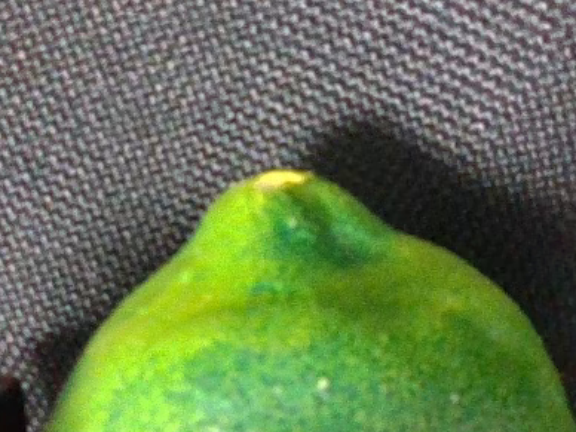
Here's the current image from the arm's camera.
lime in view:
yes
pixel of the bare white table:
bare white table not visible
